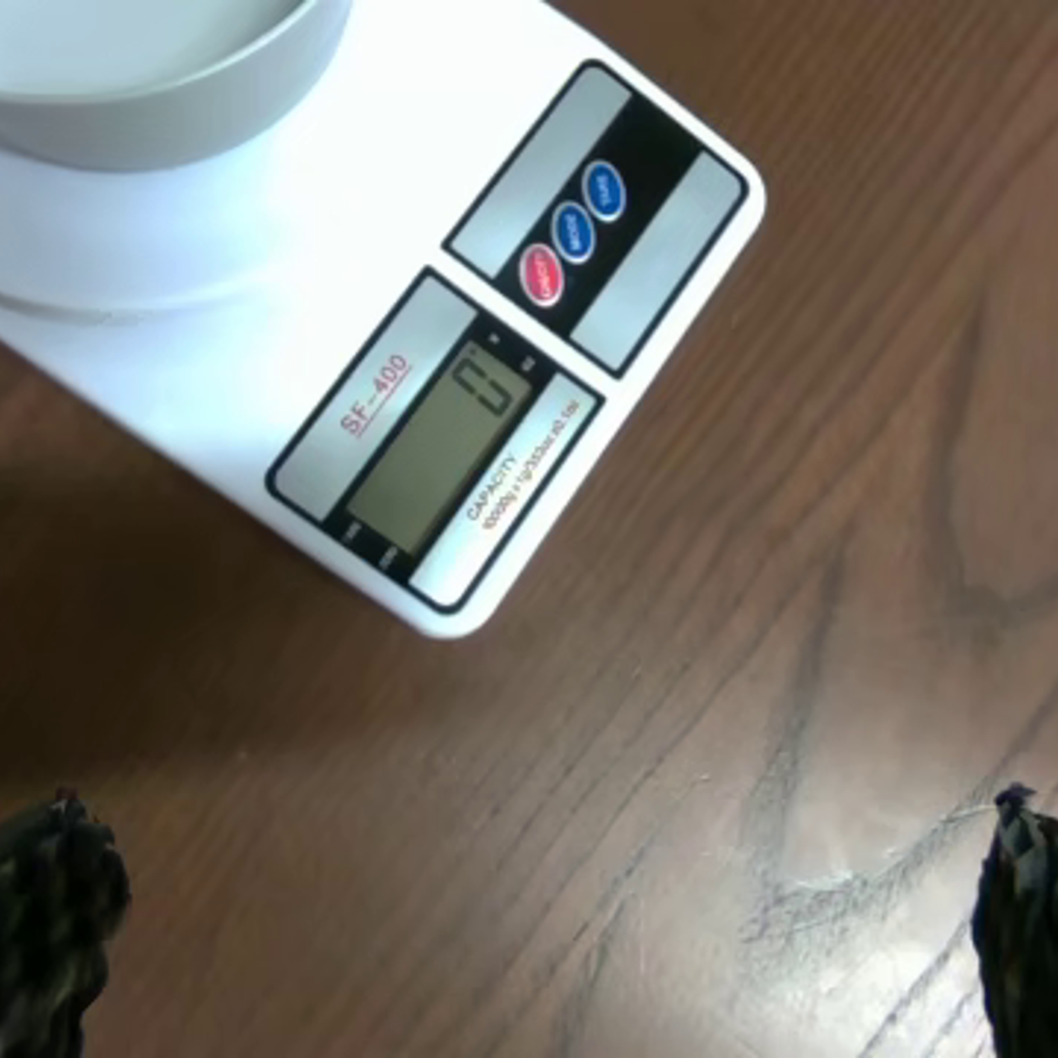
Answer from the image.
For a robot that picked up the display, which way would it carry it to reach the white bowl at (74, 104), left or right in the frame?

left

For the white bowl at (74, 104) to reach the white scale at (368, 310), which vertical direction in the image does it need to move?

down

With the white bowl at (74, 104) as the reference, is the display down or up on screen?

down

left or right: which way does the white bowl at (74, 104) go to reach the white scale at (368, 310)?

right

Check this for me: is the display wider than 0.9 centimeters? True or false?

true

